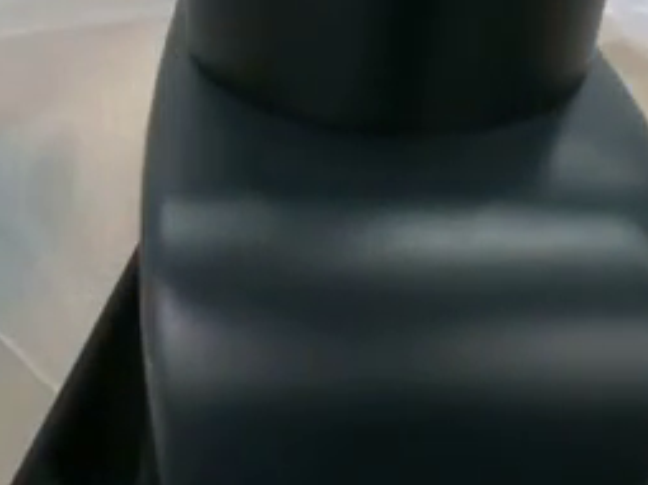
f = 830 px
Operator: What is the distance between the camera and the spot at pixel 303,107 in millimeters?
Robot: 62 millimeters.
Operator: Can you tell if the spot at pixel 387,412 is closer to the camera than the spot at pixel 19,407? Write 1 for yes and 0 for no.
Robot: 1
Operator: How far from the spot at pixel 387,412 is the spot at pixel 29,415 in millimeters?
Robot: I'd say 114 millimeters.
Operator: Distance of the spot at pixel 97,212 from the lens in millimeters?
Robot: The camera is 161 millimeters from the spot at pixel 97,212.
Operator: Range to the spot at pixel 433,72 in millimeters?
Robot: It's about 60 millimeters away.
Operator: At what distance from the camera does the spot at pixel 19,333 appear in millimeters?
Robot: Roughly 153 millimeters.
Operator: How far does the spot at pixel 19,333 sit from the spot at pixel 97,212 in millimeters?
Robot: Close to 28 millimeters.
